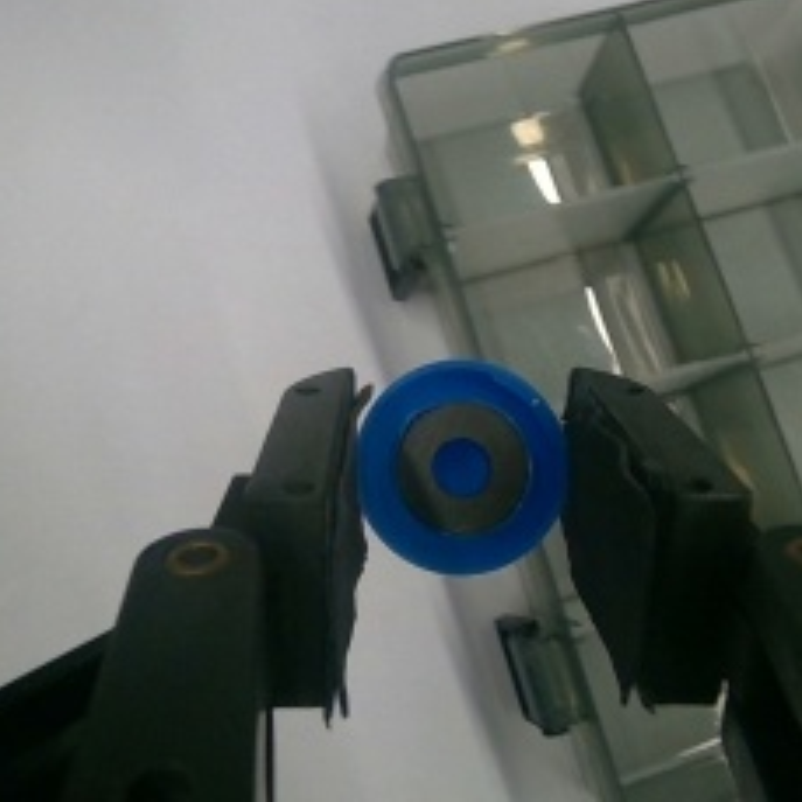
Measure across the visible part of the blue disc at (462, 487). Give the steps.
True span ≈ 2.4 cm
Opposite edges: (462, 362), (462, 572)
Span in pixels = 572 − 362 = 210 px
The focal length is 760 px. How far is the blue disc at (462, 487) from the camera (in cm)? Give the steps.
Depth = focal length × true span ÷ span in pixels = 760 × 2.4 ÷ 210 = 8.7 cm
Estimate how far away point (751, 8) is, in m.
0.210
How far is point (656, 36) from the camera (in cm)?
21.5
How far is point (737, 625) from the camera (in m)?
0.069
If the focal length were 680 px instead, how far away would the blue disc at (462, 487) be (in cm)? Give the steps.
Depth = focal length × true span ÷ span in pixels = 680 × 2.4 ÷ 210 = 7.8 cm
